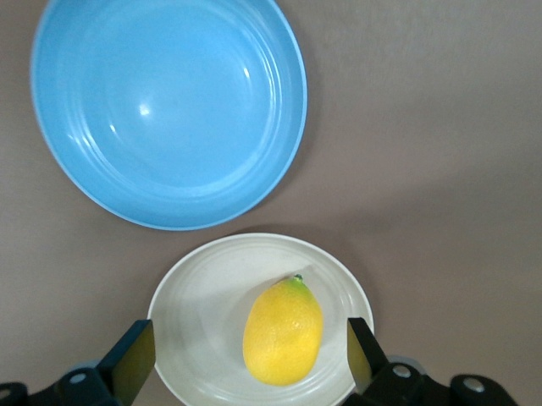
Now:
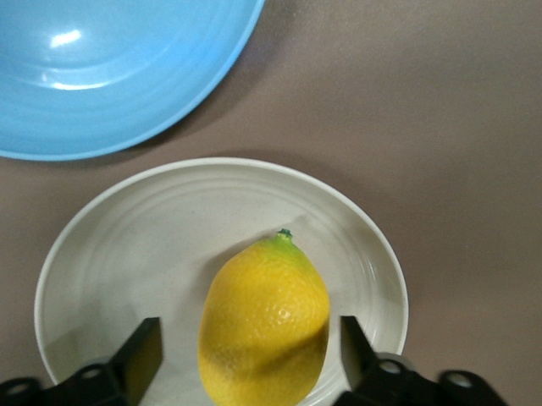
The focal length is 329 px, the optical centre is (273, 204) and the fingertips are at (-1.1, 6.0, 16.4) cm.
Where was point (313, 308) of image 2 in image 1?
[312, 322]
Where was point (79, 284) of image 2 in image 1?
[170, 299]
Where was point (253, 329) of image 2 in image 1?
[277, 332]
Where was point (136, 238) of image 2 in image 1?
[207, 273]
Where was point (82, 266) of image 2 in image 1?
[174, 288]
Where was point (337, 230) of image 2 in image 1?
[331, 276]
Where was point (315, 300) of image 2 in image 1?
[313, 317]
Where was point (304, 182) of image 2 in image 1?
[311, 248]
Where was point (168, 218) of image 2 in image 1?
[228, 262]
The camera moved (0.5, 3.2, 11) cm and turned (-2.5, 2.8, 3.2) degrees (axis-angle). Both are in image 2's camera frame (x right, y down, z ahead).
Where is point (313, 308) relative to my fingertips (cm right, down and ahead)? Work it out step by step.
Match in image 1: (312, 322)
Lens distortion: small, but the shift is too small to rely on once the turn is undone
Estimated depth ≈ 14.4 cm
Right of the camera = (x - centre x) * depth / focal length = (313 - 273) * 14.4 / 329 = 1.8 cm
Down from the camera = (y - centre y) * depth / focal length = (308 - 204) * 14.4 / 329 = 4.6 cm
Offset = (right, down, depth) - fingertips = (1.8, 4.6, 14.4) - (-1.1, 6.0, 16.4) = (2.9, -1.4, -2.0) cm
Is that point where the fingertips would close? maybe
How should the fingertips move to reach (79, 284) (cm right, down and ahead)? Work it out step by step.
Match in image 1: (170, 299)
Lens distortion: small
Without the rotation = (170, 299) rotated by (2.5, -2.8, -3.2) degrees = (159, 291)
Shift in x = 159 - 79 = 80 px
Pixels from centre = 159 - 273 = -114 px
Depth = (focal length * move right - pixels from centre * move ahead) / shift = (329 * 0.5 - (-114) * 11) / 80 = (164.5 - (-1254)) / 80 = 1418.5 / 80 = 17.7 cm
Right of the camera ≈ -10.6 cm
Down from the camera ≈ 4.4 cm
Offset = (right, down, depth) - fingertips = (-10.6, 4.4, 17.7) - (-1.1, 6.0, 16.4) = (-9.5, -1.6, 1.3) cm
Is that point where the fingertips would close? no
